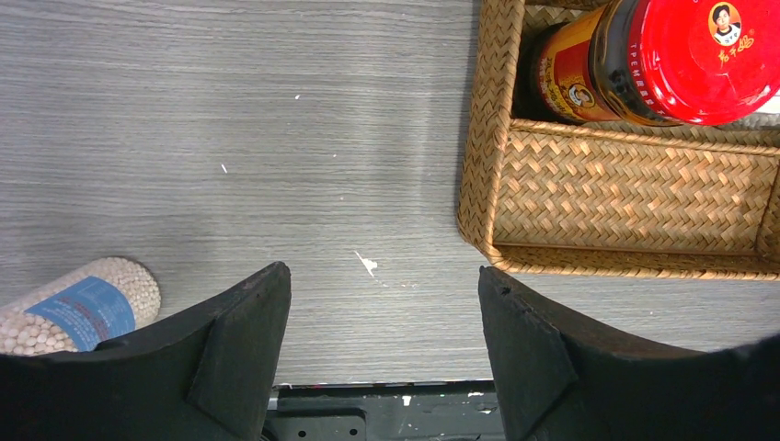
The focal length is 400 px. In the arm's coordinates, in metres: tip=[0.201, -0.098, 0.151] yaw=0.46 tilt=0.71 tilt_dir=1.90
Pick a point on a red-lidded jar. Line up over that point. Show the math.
Red-lidded jar: at (657, 62)
Spot straight below the gripper: (364, 214)
Gap right in the picture ≈ 0.100 m
Gap up in the picture ≈ 0.076 m
Picture right, in the arm's axes = (cos(yaw), sin(yaw)) = (cos(0.46), sin(0.46)) = (0.896, 0.444)
Picture up, in the arm's axes = (-sin(yaw), cos(yaw)) = (-0.444, 0.896)
Move = gap right · picture right + gap up · picture up = 0.100 · (0.896, 0.444) + 0.076 · (-0.444, 0.896) = (0.056, 0.112) m
Target = tip + move = (0.201, -0.098) + (0.056, 0.112) = (0.257, 0.014) m
Length of the move = √(0.056² + 0.112²) = 0.125 m
Already lined up (within 0.02 m)? 0.125 ≥ 0.02, so no
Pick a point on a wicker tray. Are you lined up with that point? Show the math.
Wicker tray: at (608, 199)
Spot straight below the gripper: (364, 214)
Gap right in the picture ≈ 0.184 m
Gap up in the picture ≈ 0.009 m
Picture right, in the arm's axes = (cos(yaw), sin(yaw)) = (cos(0.46), sin(0.46)) = (0.896, 0.444)
Picture up, in the arm's axes = (-sin(yaw), cos(yaw)) = (-0.444, 0.896)
Move = gap right · picture right + gap up · picture up = 0.184 · (0.896, 0.444) + 0.009 · (-0.444, 0.896) = (0.161, 0.090) m
Target = tip + move = (0.201, -0.098) + (0.161, 0.090) = (0.362, -0.008) m
Length of the move = √(0.161² + 0.090²) = 0.184 m
Lined up (within 0.02 m)? 0.184 ≥ 0.02, so no
